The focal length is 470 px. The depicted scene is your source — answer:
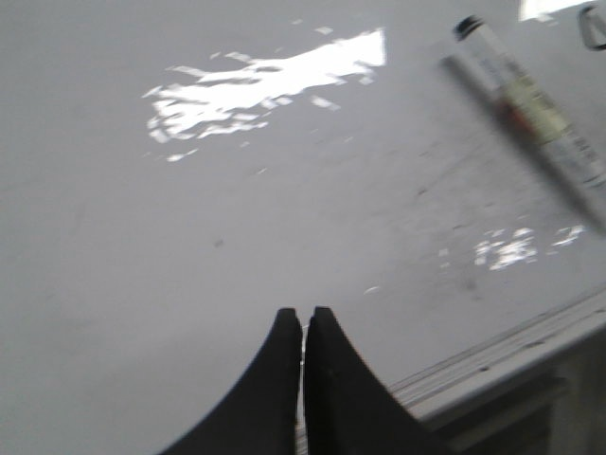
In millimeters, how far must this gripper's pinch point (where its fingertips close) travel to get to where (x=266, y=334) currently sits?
110

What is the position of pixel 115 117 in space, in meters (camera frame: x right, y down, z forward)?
(-0.095, -0.046, 0.236)

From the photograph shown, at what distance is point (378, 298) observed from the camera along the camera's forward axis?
23.7 cm

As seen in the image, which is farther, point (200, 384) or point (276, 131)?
point (276, 131)

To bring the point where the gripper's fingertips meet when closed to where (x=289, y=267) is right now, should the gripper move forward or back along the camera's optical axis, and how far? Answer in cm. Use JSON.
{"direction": "forward", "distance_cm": 11.6}

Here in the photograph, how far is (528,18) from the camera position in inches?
12.36

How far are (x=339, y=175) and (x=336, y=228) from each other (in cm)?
3.0

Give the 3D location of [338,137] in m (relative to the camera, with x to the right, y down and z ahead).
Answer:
(0.019, -0.039, 0.259)

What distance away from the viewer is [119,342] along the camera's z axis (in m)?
0.209

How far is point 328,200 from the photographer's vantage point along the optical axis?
0.810ft

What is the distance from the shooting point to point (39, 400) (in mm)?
198

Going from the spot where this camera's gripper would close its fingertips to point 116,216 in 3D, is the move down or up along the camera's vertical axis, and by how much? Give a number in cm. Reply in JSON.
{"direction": "up", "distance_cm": 2.9}

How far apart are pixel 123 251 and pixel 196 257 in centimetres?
3.3

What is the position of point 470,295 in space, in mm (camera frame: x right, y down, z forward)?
(88, 46, 247)

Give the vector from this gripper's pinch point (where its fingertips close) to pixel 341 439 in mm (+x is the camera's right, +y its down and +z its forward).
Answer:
(6, -2, -52)

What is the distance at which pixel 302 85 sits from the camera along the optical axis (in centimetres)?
26.4

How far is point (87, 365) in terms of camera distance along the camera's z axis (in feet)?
0.671

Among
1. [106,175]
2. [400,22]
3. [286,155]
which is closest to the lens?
[106,175]

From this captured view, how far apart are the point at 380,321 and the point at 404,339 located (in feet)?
0.049

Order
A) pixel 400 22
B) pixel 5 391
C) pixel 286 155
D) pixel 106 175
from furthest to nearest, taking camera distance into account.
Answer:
pixel 400 22, pixel 286 155, pixel 106 175, pixel 5 391

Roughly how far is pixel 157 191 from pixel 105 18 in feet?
0.326

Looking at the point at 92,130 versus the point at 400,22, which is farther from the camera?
the point at 400,22

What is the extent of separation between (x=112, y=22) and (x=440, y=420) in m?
0.261

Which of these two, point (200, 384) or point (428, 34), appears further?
point (428, 34)

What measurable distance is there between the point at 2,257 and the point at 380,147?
0.632ft

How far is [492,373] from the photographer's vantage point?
0.764 ft

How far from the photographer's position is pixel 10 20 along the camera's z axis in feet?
0.778
